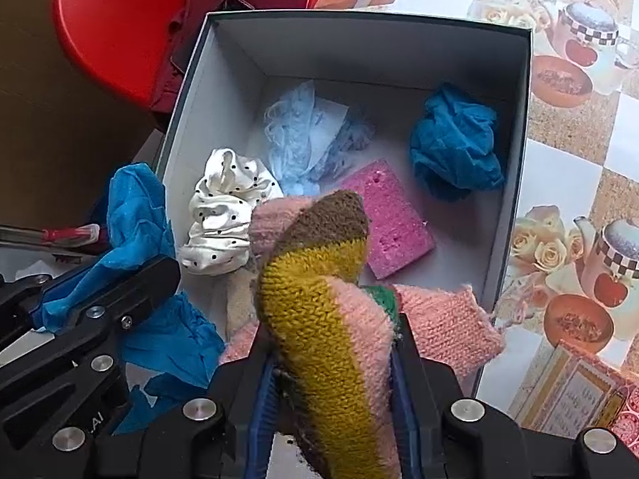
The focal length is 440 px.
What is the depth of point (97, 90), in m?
0.840
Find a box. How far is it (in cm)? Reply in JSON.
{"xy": [375, 60], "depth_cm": 28.3}
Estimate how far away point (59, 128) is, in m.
0.793
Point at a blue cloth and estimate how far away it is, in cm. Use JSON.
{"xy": [454, 160], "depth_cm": 23.5}
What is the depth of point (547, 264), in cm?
27.0
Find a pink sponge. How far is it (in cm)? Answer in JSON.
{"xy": [399, 236], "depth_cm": 28.1}
